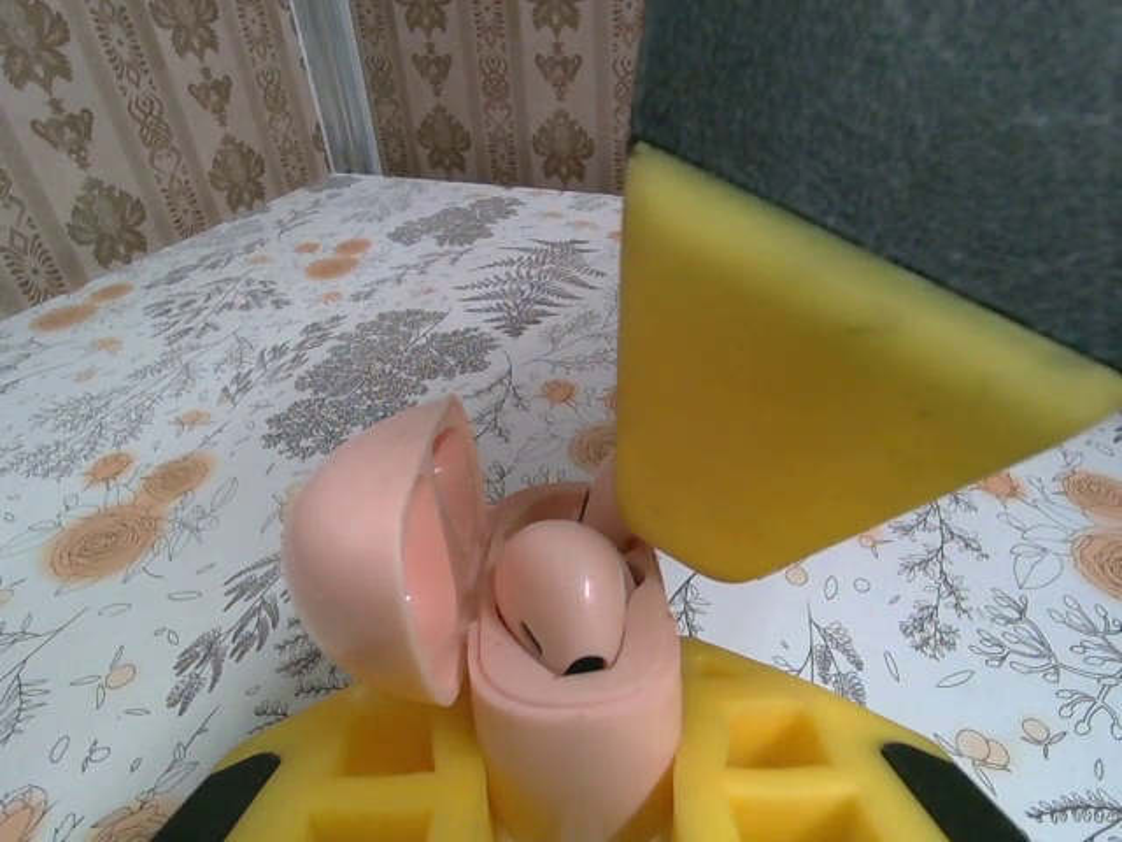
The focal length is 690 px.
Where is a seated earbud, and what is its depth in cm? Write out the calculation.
Position in the image: (558, 570)
Edges: (561, 521), (561, 674)
Size in the image = 674 - 521 = 153 px
Actual size ≈ 1.4 cm
Distance from the camera = focal length · actual size / size in the image = 690 · 1.4 / 153 = 6.3 cm
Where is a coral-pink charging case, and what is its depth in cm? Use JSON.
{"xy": [395, 539], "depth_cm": 5.6}
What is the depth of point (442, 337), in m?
0.41
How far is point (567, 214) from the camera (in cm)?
58.1
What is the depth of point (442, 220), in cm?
58.5
